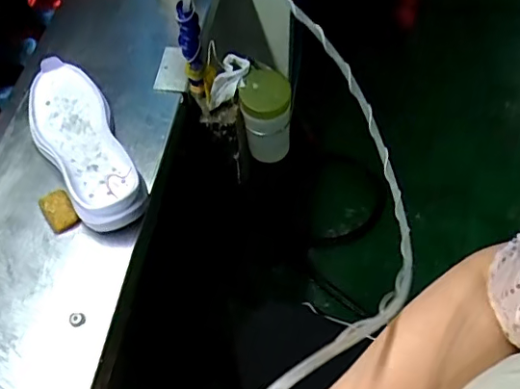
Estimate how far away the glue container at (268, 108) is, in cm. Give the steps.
Edges: (264, 66), (264, 163)
True size ≈ 15.4 cm
Size in pixels = 163 - 66 = 97 px
Focal length ≈ 540 px
Depth = focal length * true size / size in pixels = 540 * 15.4 / 97 = 85.7 cm
